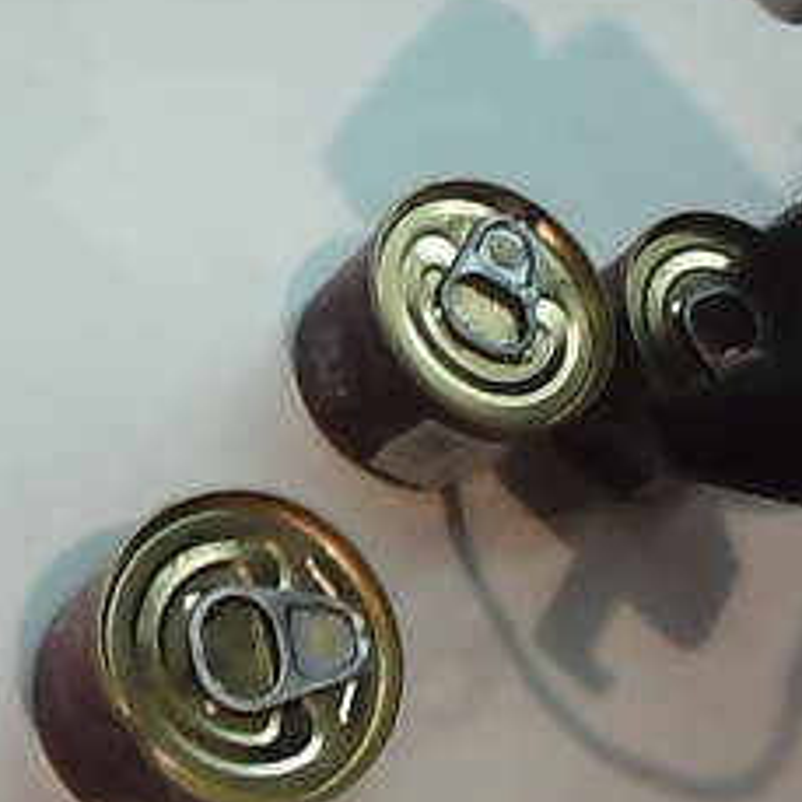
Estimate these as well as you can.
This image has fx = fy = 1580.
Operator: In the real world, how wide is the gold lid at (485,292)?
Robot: Approximately 5.2 cm.
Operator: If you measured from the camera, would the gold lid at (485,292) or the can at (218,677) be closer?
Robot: It looks like the can is nearer.
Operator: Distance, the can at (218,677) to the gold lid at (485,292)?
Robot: Somewhere around 9.9 cm.
